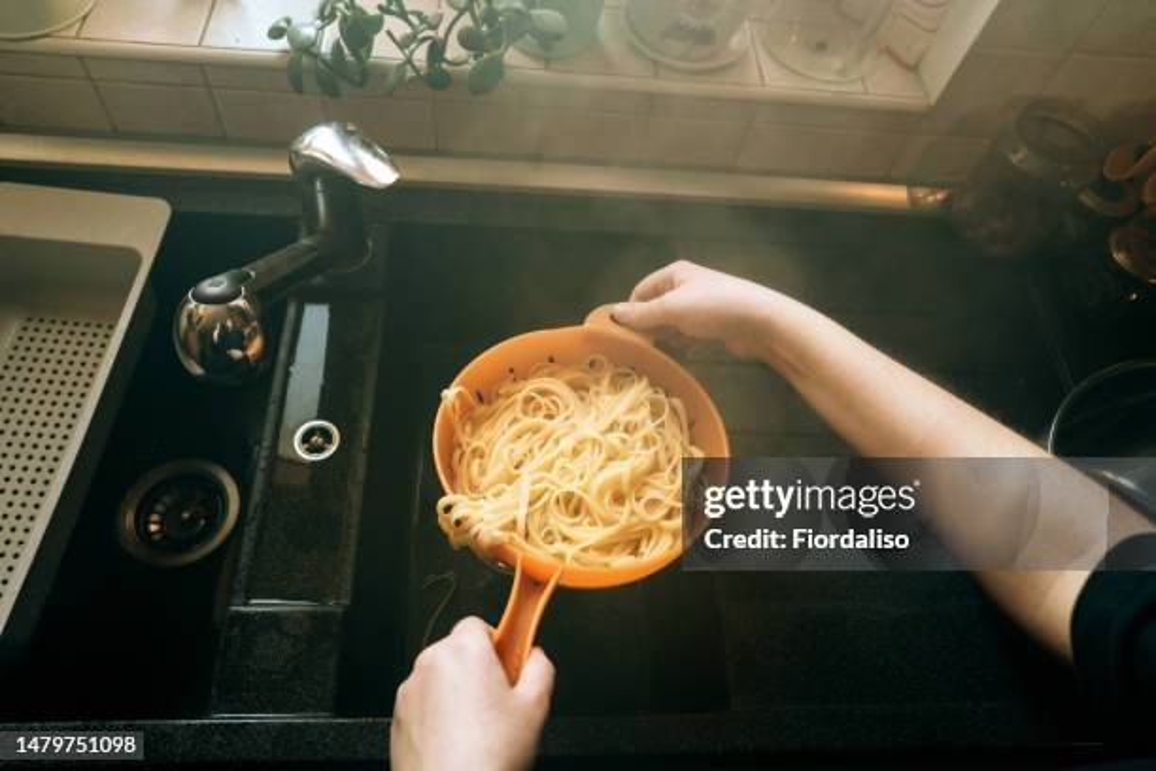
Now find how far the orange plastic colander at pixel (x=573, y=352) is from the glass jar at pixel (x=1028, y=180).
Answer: About 17.9 inches.
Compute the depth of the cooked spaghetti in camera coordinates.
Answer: About 28.8 inches.
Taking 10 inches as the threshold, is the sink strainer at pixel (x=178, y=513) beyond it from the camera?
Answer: Yes.
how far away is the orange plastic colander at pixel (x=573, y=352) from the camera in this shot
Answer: About 29.9 inches.
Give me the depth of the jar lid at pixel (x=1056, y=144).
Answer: About 33.0 inches.
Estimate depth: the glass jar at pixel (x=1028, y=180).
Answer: About 33.4 inches.
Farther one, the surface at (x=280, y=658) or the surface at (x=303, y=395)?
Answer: The surface at (x=303, y=395).
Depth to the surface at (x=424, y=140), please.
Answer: About 35.4 inches.
